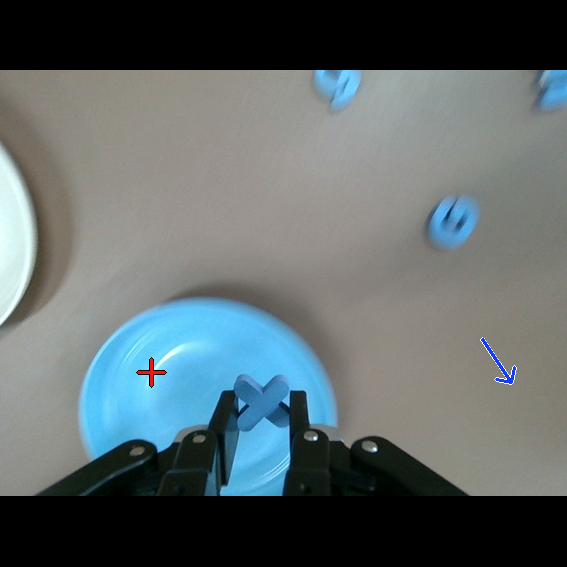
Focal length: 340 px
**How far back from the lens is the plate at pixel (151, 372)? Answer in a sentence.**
The distance between the lens and the plate at pixel (151, 372) is 279 mm.

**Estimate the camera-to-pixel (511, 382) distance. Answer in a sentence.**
The estimated depth of pixel (511, 382) from the camera is 282 mm.

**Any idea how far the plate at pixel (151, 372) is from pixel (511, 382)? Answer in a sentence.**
Going straight from the plate at pixel (151, 372) to pixel (511, 382) covers 297 mm.

